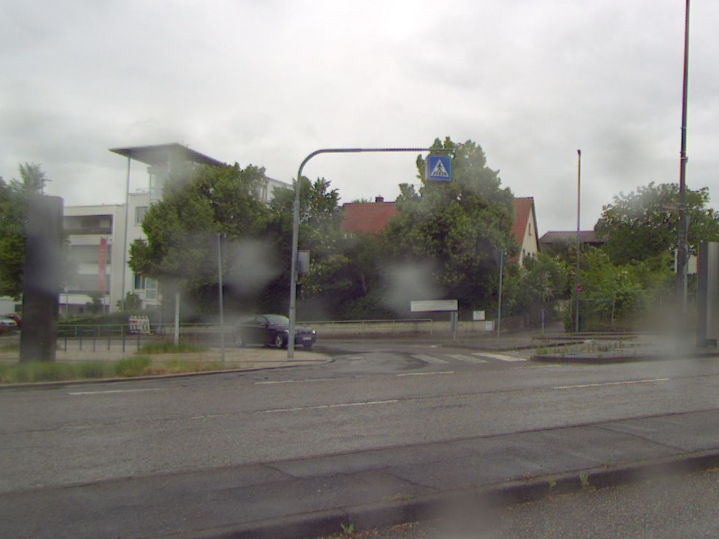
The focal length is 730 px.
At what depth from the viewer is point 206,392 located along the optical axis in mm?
10519

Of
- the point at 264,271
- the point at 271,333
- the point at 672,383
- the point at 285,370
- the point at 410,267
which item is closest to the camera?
the point at 672,383

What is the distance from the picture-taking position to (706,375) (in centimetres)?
1268

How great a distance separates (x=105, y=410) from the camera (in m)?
8.94

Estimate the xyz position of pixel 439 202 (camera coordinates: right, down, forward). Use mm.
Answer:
(4656, -3713, 42476)

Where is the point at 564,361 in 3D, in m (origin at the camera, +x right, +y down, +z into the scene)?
(4.49, 1.94, 15.78)

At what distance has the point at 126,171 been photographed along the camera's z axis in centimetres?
7029

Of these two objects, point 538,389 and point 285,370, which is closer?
point 538,389

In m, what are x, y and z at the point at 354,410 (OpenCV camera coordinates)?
(-0.06, 1.69, 9.09)

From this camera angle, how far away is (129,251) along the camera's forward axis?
29077 millimetres

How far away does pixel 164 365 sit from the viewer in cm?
1478

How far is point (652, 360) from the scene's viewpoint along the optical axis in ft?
51.4

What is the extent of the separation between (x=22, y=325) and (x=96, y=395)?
13.7 metres

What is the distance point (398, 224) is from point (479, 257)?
17.7 feet

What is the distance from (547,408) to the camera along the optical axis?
9.18 m

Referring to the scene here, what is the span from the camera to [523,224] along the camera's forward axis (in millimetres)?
63996

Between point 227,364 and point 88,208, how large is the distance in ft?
229

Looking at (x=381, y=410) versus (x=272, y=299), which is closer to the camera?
(x=381, y=410)

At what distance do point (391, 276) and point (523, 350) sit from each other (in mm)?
26988

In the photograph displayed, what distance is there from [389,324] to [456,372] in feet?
109

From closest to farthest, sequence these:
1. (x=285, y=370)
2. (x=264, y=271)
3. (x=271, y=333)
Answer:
(x=285, y=370) → (x=271, y=333) → (x=264, y=271)

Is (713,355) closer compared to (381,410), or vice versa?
(381,410)

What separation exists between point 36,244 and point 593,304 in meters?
31.0
